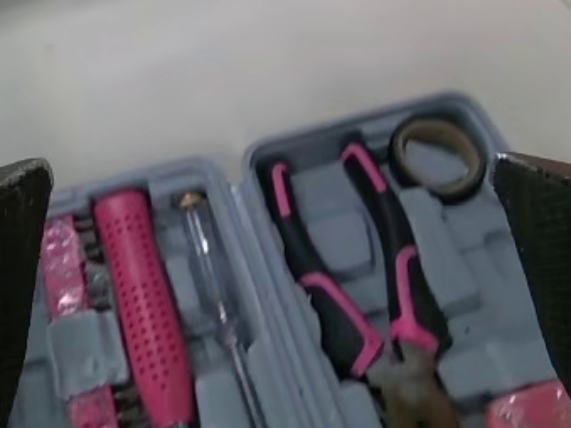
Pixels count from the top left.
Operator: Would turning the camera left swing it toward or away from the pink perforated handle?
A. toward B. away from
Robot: A
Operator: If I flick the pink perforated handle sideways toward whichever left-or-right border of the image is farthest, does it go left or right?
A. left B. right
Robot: B
